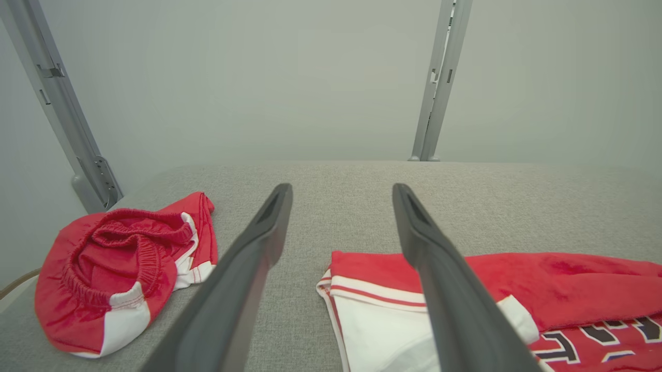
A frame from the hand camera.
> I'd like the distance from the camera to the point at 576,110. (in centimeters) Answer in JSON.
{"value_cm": 72.8}
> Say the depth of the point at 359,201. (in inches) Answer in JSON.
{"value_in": 13.9}
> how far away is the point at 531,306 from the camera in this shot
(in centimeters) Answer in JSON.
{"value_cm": 20.6}
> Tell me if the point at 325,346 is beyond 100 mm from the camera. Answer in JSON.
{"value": true}
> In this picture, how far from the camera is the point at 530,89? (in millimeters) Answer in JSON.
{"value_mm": 698}
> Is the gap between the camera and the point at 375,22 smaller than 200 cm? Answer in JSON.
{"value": true}
